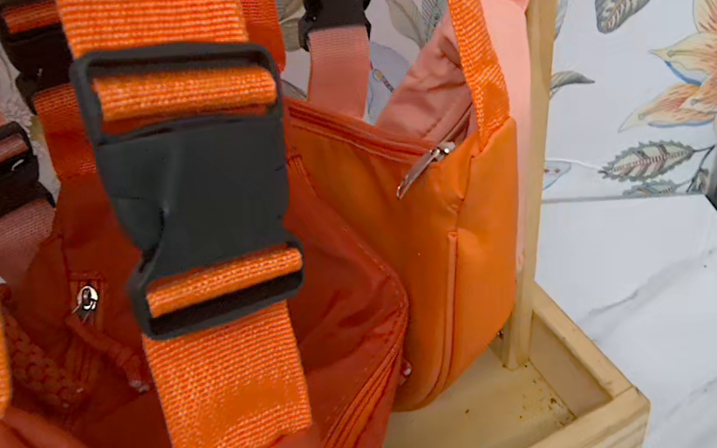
Which is nearer in depth, pixel x=239, y=75 or the dark orange bag located at x=345, y=331?
Answer:
Pixel x=239, y=75.
Pixel x=178, y=331 is how far from the camera? In inches, please. No need to be exact. Don't use digits.
Answer:
Six inches.
Determine the additional camera distance of pixel x=408, y=10 over pixel x=170, y=247. In inches, please. No need to be exact. Don't use digits.
Answer:
Fourteen inches.
If I'm looking through this camera, how far away is pixel x=682, y=431? In inches, please. No need to be exact. Don't use digits.
Answer:
Thirteen inches.
